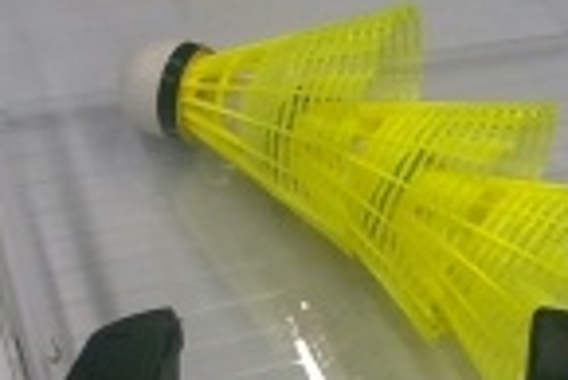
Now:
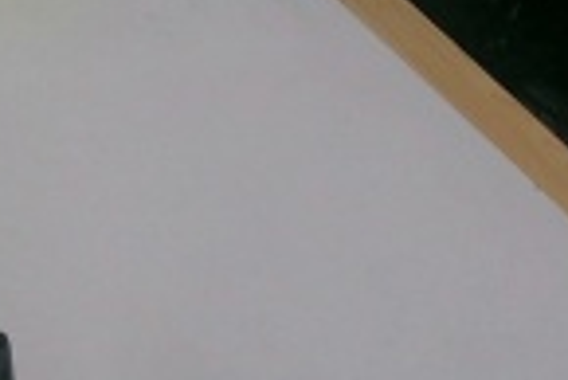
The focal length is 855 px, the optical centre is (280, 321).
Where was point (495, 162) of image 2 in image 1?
out of view
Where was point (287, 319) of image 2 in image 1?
out of view
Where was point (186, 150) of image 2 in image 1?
out of view
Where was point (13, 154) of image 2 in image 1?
out of view
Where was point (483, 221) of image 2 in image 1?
out of view
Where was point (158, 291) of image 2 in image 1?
out of view
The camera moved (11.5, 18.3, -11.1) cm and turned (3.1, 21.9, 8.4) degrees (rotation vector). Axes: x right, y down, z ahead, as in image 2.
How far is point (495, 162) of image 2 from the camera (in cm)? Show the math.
Same point in image 1: out of view, so can't triangulate
Depth ≈ 41.8 cm
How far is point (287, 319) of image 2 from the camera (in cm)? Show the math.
Same point in image 1: out of view, so can't triangulate
Depth ≈ 29.4 cm
